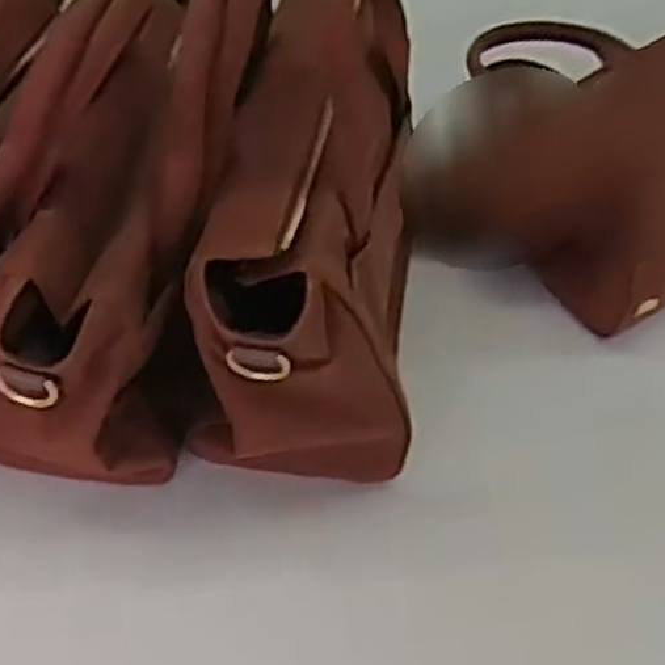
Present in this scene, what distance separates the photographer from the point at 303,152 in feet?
1.675

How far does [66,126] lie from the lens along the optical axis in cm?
48.4

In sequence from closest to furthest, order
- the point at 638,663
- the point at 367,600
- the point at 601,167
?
the point at 638,663 → the point at 367,600 → the point at 601,167

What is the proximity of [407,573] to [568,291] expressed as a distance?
0.829 ft

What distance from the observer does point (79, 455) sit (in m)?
0.512

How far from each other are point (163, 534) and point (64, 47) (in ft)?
0.818

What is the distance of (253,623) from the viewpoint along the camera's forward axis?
0.520 metres

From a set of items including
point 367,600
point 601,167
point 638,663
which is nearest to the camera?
point 638,663

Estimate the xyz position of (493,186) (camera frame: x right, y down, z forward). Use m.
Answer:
(0.105, -0.095, 0.709)

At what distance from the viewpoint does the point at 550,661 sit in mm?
492

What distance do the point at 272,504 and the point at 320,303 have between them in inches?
5.92

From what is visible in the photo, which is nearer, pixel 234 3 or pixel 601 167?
pixel 234 3

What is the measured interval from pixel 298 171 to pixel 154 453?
0.168 meters

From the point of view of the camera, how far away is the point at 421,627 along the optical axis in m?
0.514

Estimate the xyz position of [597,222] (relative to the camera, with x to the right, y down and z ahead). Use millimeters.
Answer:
(168, -69, 689)

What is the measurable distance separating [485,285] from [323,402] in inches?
9.58

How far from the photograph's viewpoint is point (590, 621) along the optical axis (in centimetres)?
49.1

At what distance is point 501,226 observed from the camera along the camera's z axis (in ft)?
2.332

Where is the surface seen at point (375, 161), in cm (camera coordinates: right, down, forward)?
(2.1, -8.5, 53.6)

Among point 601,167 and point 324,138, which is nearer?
point 324,138

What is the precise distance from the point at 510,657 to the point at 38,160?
32.3 cm

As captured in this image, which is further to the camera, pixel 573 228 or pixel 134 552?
pixel 573 228

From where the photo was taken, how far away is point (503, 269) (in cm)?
71.2
